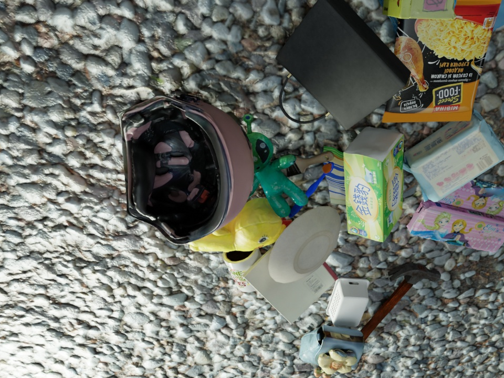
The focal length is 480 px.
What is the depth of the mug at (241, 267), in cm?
101.6
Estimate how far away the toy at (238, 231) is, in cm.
93.0
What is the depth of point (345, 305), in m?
1.117
